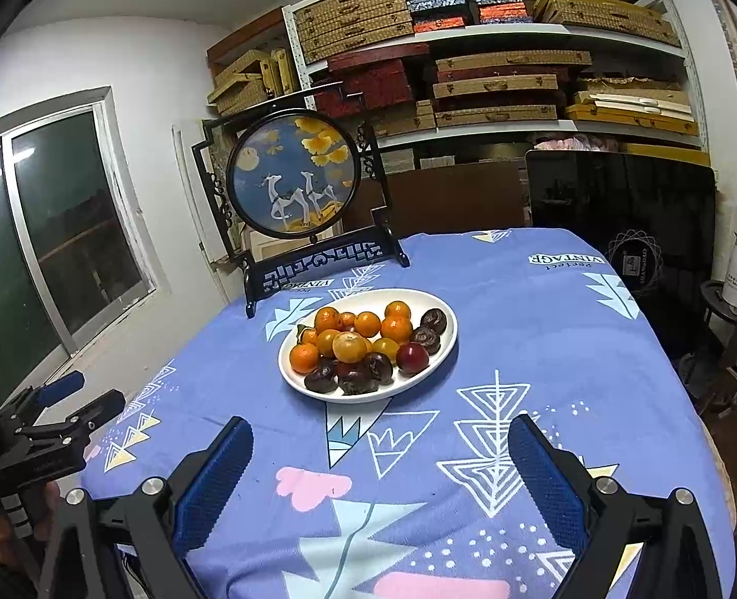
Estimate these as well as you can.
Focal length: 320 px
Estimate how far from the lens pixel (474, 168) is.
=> 125.1 cm
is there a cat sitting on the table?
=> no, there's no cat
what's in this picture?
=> a robot or hand-held gripper's view of a table with a blue patterned cloth, a plate of assorted fruit and a round decorative screen, with shelves of stacked boxes behind.
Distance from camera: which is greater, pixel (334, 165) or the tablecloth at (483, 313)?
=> pixel (334, 165)
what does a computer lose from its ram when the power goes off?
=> whatever data was stored in it
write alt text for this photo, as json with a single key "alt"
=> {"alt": "A white plate of orange and dark fruit on a blue patterned tablecloth, with a round framed picture on a black stand behind it"}
